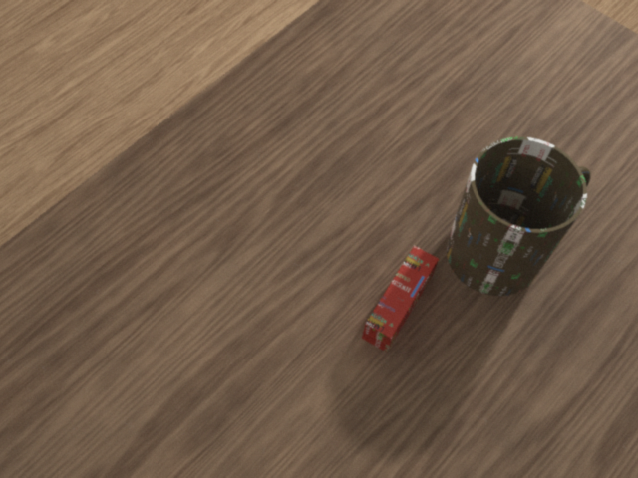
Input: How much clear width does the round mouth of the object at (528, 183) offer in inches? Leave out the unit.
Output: 3.5
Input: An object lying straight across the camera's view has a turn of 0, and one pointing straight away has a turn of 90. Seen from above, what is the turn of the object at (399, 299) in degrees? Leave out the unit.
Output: 60
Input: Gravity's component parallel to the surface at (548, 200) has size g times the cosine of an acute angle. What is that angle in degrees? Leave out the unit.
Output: 2
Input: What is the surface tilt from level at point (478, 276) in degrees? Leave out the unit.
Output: 88
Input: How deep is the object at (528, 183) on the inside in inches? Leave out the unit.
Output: 4.8
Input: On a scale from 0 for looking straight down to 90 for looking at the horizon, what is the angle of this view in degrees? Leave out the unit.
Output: 30
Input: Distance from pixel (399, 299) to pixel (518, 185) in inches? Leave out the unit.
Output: 6.2
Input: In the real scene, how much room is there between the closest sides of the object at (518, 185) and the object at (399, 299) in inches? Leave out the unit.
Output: 0.7
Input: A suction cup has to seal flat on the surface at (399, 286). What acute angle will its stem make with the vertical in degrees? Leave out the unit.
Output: 0
